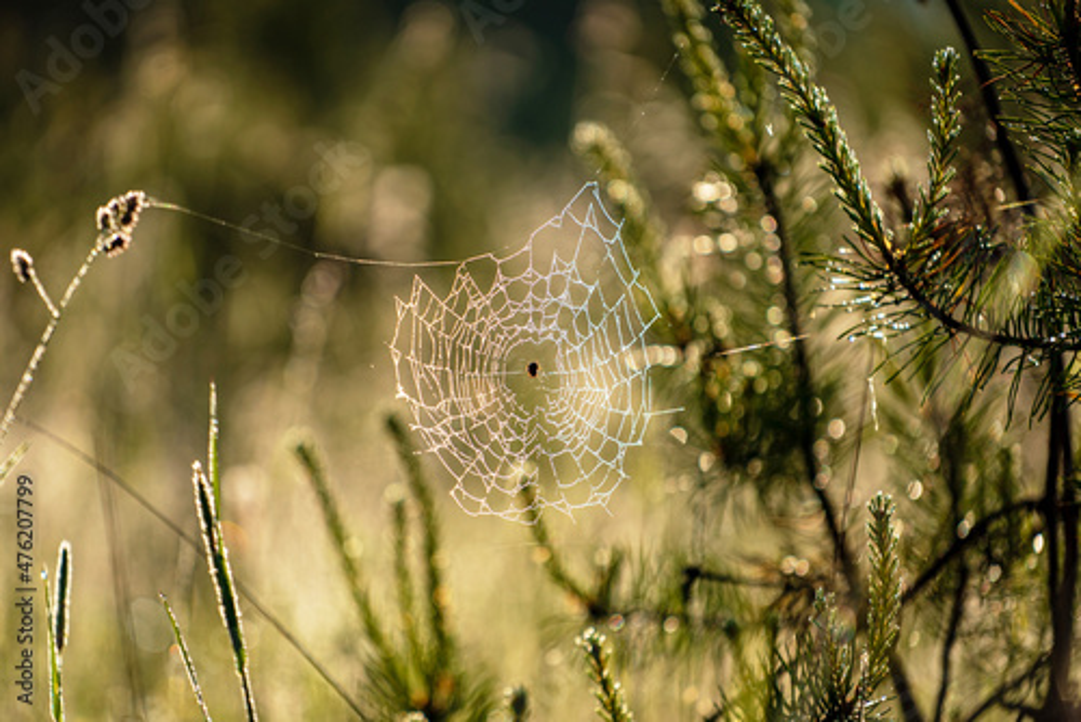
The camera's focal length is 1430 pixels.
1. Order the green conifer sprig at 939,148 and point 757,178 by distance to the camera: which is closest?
the green conifer sprig at 939,148
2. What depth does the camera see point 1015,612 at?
101.5 centimeters
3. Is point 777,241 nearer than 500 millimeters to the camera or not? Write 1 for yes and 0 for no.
0
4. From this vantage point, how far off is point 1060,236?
85.6 centimeters
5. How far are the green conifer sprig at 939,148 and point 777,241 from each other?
21.4 centimeters
